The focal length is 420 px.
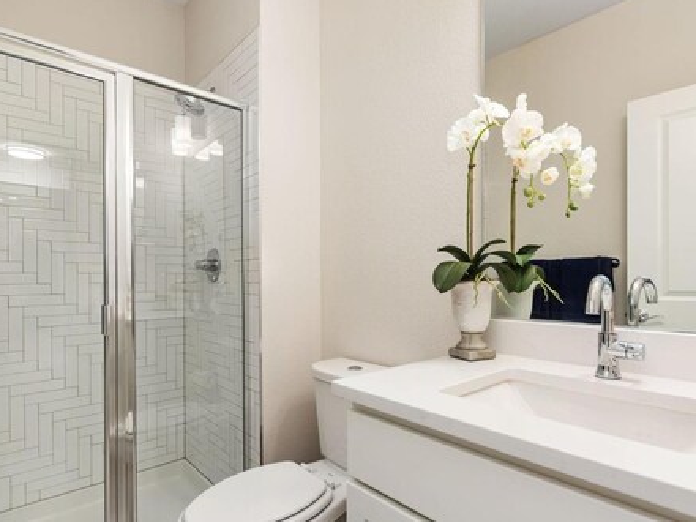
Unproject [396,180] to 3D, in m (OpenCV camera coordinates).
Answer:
(0.16, -0.26, 1.39)

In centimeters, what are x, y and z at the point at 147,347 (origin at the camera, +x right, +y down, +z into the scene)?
(-76, 34, 162)

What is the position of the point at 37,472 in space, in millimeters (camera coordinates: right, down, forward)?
(-1176, 809, 1591)

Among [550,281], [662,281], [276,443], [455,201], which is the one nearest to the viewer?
[662,281]

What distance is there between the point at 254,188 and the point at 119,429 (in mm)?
962

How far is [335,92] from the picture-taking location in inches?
65.7

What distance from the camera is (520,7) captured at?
3.68 ft

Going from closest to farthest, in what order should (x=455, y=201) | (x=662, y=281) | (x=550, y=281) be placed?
(x=662, y=281) < (x=550, y=281) < (x=455, y=201)

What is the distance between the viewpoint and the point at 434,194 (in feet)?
4.19

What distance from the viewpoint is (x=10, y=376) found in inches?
63.7

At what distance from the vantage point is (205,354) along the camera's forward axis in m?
1.75

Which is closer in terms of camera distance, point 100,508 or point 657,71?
point 657,71

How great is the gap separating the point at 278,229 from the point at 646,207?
1.16m

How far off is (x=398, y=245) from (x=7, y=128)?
1.46 meters

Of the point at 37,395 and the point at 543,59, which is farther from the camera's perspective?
the point at 37,395

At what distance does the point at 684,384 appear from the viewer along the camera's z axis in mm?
749

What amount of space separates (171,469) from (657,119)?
193 cm

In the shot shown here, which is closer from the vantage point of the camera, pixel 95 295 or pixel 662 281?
pixel 662 281

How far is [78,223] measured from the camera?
5.39ft

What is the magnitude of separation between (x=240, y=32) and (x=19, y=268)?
1.23m

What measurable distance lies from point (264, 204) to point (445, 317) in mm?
789

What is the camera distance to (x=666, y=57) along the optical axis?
881 mm

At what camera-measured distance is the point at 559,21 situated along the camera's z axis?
41.8 inches
